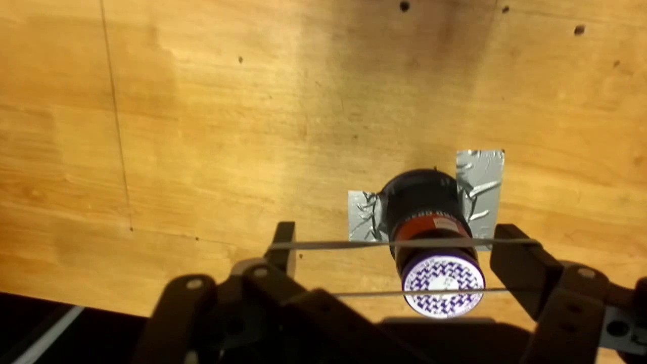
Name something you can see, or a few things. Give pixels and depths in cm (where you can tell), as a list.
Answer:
- elastic (348, 244)
- bottle (429, 225): 32.3 cm

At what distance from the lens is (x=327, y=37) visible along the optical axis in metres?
0.363

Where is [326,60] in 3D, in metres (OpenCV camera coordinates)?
(0.002, -0.124, 0.372)

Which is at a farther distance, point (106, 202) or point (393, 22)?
point (106, 202)

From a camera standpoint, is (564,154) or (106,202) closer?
(564,154)

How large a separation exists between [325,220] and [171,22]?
0.268 meters

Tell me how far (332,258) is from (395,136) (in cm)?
17.1

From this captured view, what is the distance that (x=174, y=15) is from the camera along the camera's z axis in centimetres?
37.1

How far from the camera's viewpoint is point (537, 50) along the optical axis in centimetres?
34.6

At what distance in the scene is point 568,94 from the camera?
1.177ft

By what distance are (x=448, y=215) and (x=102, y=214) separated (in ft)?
1.399

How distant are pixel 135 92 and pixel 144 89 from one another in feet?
0.040

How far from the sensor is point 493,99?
0.369m

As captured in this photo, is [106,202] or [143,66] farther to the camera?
[106,202]

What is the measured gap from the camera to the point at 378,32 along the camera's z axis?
13.99 inches

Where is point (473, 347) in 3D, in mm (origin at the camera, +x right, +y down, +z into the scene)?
(35, 38, 86)

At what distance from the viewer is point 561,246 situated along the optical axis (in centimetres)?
42.3

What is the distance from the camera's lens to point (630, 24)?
329mm
